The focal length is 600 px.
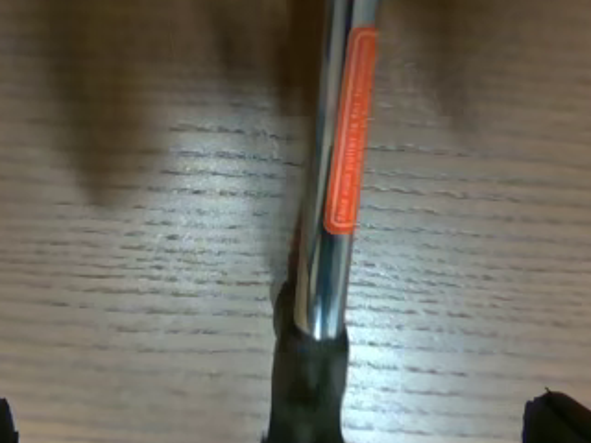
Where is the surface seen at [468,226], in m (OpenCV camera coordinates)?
(0.040, 0.001, 0.141)

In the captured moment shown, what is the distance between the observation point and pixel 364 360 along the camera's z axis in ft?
0.516

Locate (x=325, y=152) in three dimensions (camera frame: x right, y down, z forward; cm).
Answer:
(0.5, -1.2, 10.5)

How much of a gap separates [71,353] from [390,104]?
10.2 centimetres

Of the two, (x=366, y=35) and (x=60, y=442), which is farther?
(x=60, y=442)

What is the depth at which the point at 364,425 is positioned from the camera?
167 millimetres

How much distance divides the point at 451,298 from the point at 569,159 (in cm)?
4.3

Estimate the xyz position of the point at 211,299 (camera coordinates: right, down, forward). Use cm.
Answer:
(-2.1, 1.9, 14.8)

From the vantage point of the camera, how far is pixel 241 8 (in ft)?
0.391

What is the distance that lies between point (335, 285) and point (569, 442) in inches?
1.81

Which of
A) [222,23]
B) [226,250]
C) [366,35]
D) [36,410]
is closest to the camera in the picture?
[366,35]

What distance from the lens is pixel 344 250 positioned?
10.8cm

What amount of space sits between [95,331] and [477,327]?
0.097m

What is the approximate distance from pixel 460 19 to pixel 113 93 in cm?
7.3

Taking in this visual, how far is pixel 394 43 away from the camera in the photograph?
0.123 metres

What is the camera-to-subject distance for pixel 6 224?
0.455 ft

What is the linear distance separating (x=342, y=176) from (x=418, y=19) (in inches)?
1.60

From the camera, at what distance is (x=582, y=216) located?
141mm

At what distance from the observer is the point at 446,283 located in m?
0.148

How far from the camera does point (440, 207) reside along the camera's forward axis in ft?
0.456

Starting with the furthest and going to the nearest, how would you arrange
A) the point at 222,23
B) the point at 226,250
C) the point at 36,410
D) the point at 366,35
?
the point at 36,410 → the point at 226,250 → the point at 222,23 → the point at 366,35
